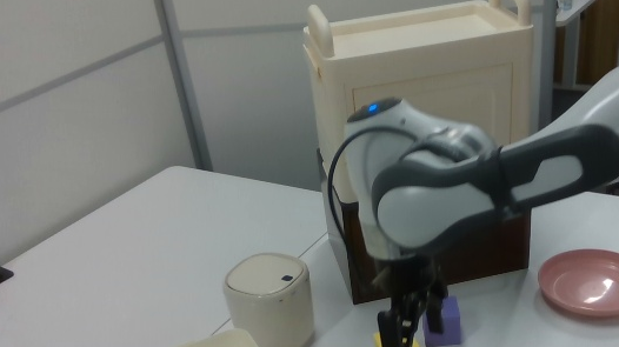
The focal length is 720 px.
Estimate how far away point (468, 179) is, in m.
0.679
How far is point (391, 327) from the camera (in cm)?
88.9
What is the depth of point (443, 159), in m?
0.736
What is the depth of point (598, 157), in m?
0.630
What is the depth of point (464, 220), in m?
0.702
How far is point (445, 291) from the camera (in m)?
1.000
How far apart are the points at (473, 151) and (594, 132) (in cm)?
16.6
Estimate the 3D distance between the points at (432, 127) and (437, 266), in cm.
24.2
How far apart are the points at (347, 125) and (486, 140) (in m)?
0.157
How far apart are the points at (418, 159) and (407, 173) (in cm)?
2.8
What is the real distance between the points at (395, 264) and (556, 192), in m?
0.272
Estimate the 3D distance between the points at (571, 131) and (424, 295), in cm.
36.3
